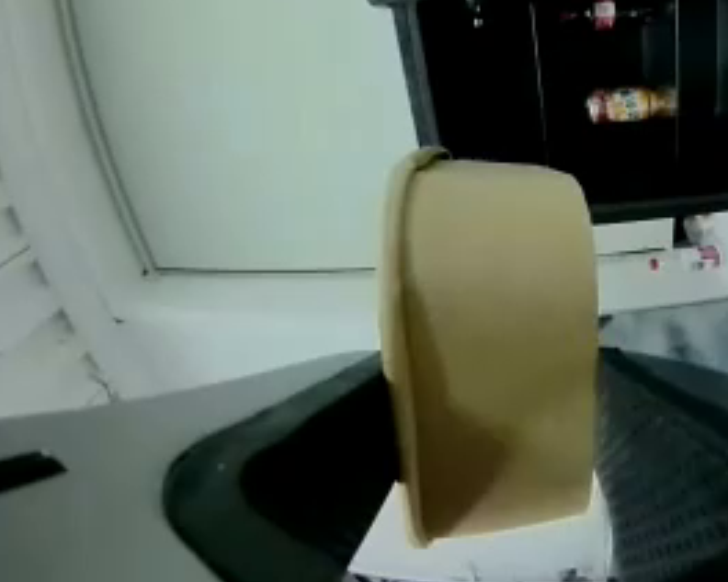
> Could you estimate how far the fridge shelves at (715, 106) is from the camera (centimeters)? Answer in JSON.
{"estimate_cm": 56.6}
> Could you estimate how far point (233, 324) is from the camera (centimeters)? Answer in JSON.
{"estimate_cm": 162.1}
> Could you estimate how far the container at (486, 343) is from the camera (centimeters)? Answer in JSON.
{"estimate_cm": 9.0}
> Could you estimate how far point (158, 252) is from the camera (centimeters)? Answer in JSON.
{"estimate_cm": 193.8}
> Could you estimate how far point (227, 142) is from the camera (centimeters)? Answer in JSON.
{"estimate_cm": 142.8}
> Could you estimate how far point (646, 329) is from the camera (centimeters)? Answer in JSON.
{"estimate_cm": 94.4}
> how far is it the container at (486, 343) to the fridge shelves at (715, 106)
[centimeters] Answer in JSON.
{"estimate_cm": 88.0}
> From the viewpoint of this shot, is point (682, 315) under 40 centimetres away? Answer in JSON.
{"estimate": false}
